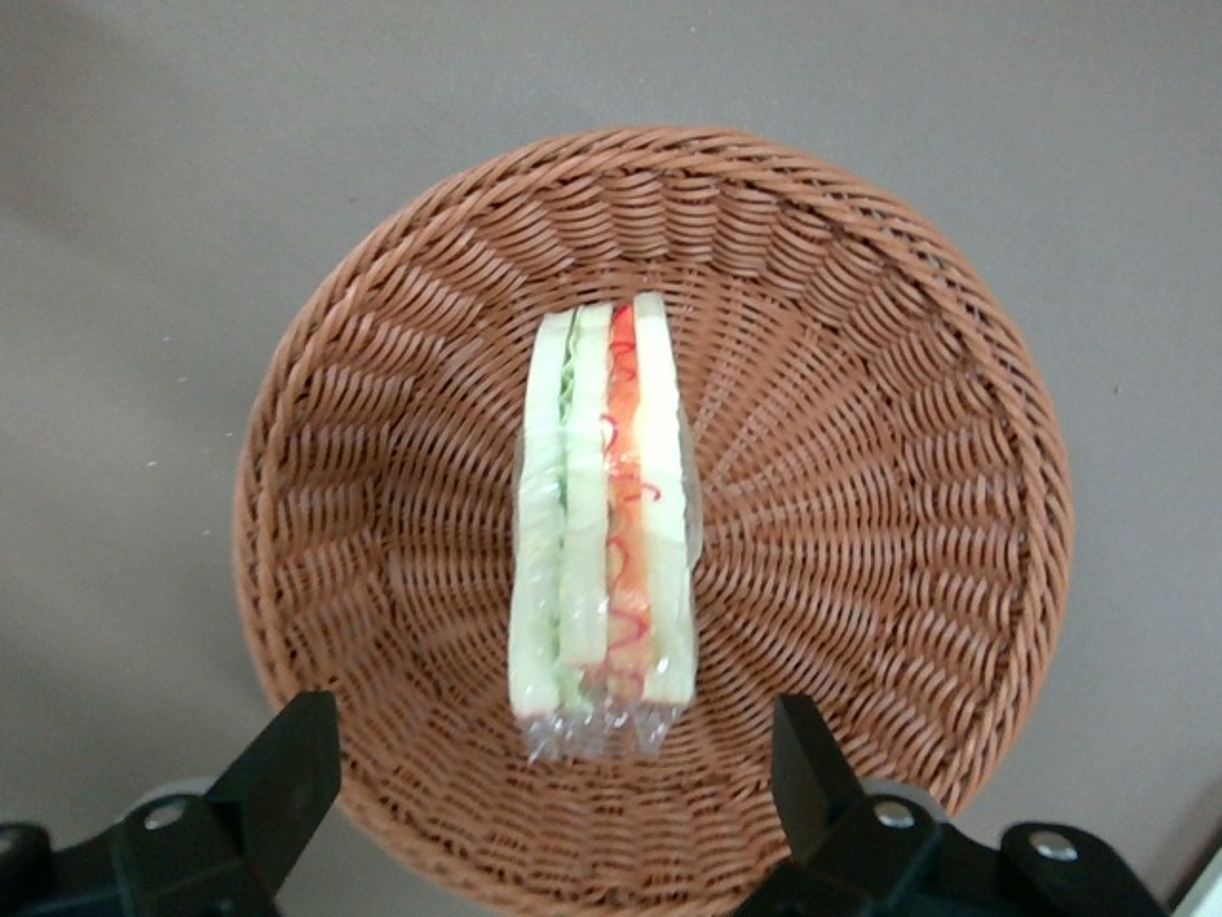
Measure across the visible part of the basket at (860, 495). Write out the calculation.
Physical span ≈ 29.1 cm
Edge pixels: (263, 684), (1026, 355)
Span in the image = √((1026 - 263)² + (684 - 355)²) = 831 px
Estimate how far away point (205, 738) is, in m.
0.328
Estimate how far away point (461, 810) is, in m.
0.291
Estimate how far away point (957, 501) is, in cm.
28.0
